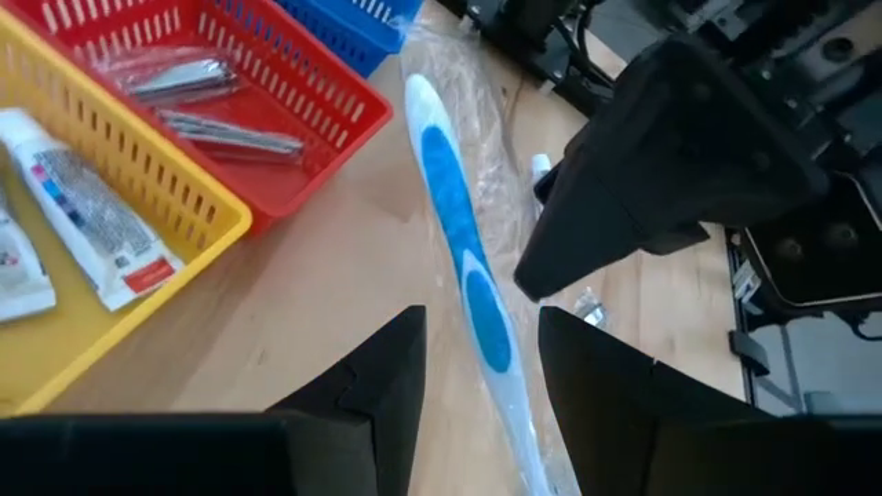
Is the red basket near 207,95 beyond where the jaws end up after a 28 centimetres advance along their pointing direction?
Nope
Need to align with the red basket near 207,95: what's my horizontal and vertical correction? Round it.
Left 16 centimetres, up 5 centimetres
lateral offset of the yellow basket near 64,280 from the gripper fingers? Round it.
Left 18 centimetres
Distance the end effector must still advance to draw even with the yellow basket near 64,280? Round it.
8 centimetres
